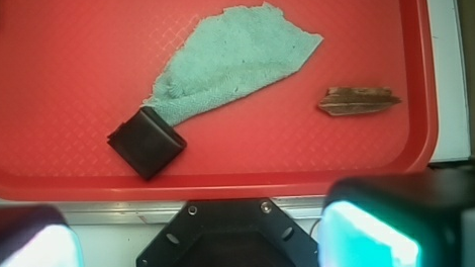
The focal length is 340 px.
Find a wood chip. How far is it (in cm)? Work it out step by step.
Position in the image: (343, 101)
Endpoints: (320, 101), (400, 101)
Size in pixels = 400 - 320 = 80 px
Actual size: about 6.9 cm
Depth = focal length * actual size / size in pixels = 340 * 6.9 / 80 = 29.3 cm
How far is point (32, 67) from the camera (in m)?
0.293
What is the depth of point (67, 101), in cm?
29.1
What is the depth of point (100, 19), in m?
0.296
